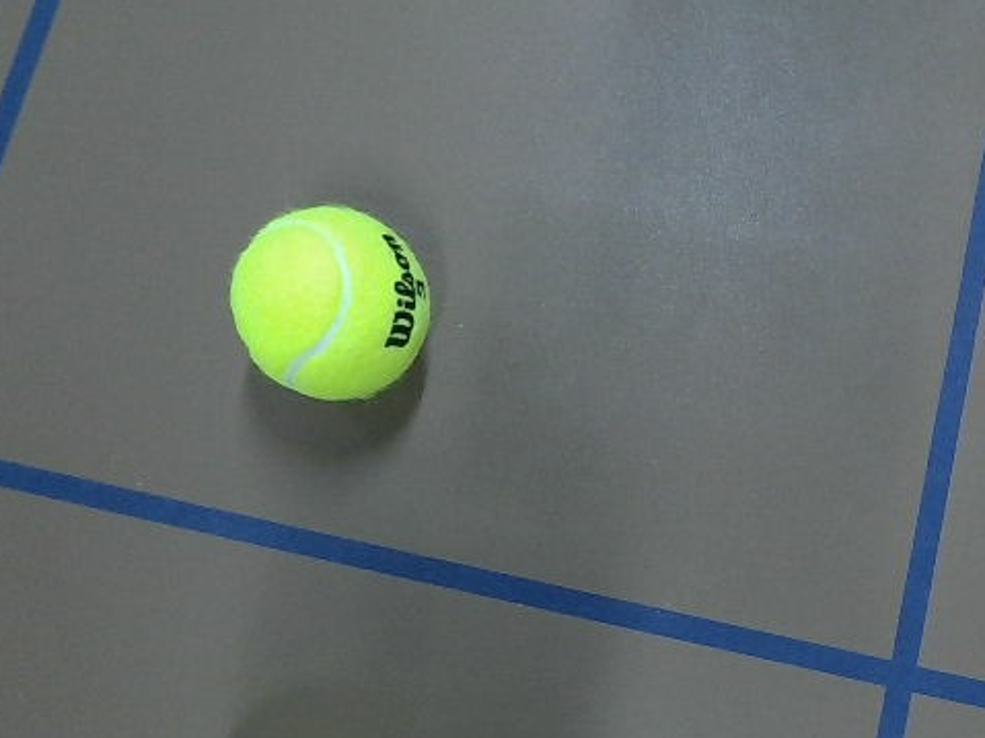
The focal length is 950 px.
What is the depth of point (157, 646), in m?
0.360
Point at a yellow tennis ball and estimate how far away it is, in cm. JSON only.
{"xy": [327, 288], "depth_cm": 31.5}
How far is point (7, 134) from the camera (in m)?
0.388
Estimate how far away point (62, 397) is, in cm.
37.3
